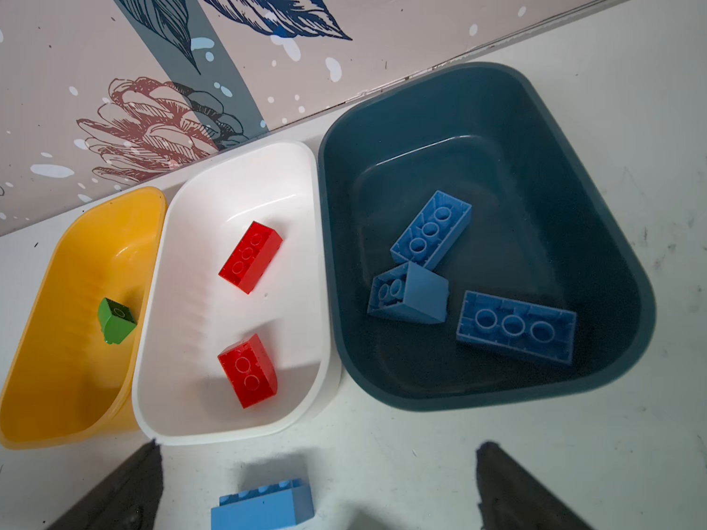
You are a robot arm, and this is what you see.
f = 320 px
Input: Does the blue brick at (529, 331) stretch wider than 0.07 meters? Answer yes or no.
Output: no
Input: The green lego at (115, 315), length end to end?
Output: 0.045 meters
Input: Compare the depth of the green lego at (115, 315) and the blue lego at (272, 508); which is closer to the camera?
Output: the blue lego
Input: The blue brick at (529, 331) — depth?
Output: 0.202 meters
